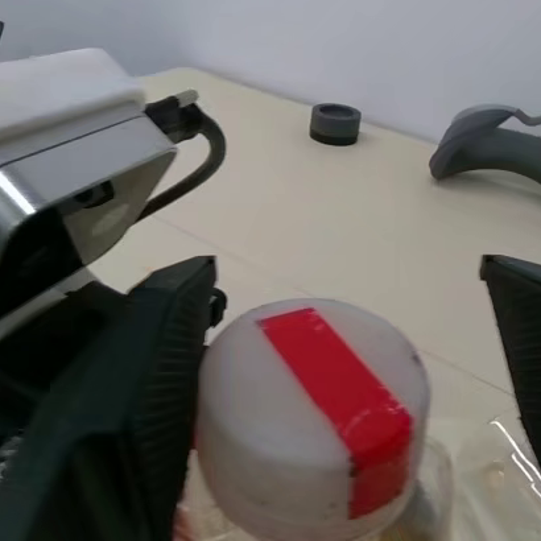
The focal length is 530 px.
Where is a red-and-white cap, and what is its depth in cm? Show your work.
Location: (312, 409)
Endpoints: (197, 419), (428, 419)
Size in the image = 428 - 197 = 231 px
True size ≈ 3.6 cm
Depth = focal length * true size / size in the image = 530 * 3.6 / 231 = 8.3 cm
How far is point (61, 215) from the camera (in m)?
0.087
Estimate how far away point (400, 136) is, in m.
0.663
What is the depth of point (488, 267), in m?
0.101
